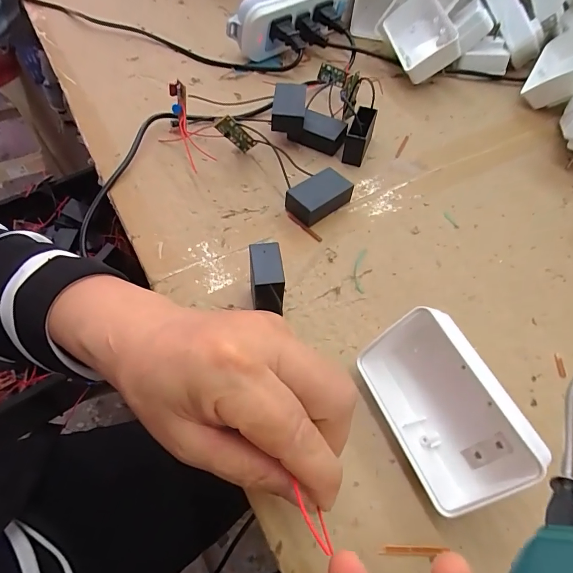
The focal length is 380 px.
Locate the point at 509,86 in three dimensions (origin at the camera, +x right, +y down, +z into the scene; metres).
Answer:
(0.250, -0.225, 0.432)

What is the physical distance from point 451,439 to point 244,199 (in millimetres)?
223

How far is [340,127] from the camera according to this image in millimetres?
341

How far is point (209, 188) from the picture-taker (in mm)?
316

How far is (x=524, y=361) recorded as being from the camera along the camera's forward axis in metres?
0.242

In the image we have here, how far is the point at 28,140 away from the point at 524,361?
196.4 cm

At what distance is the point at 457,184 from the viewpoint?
1.085 feet

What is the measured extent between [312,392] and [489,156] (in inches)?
12.36

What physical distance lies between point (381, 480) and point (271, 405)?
4.04 inches

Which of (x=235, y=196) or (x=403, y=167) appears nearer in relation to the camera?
(x=235, y=196)

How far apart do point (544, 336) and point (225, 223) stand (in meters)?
0.236

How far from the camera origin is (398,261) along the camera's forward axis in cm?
28.3

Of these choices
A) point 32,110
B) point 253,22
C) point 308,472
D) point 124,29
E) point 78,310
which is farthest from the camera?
point 32,110

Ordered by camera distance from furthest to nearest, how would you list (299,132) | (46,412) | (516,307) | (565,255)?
(46,412) → (299,132) → (565,255) → (516,307)

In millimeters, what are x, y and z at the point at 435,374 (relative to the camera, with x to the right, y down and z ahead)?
(82, 49, 211)

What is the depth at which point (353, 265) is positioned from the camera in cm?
27.9

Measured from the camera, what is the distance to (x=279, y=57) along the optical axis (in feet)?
1.446

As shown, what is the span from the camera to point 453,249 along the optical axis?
29.1 centimetres

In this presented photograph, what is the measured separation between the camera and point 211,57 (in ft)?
1.431

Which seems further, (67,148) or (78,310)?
(67,148)

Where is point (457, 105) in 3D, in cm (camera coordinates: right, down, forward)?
(18.4, -19.5, 41.4)

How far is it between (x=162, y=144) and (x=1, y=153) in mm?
1652

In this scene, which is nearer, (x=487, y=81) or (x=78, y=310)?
(x=78, y=310)
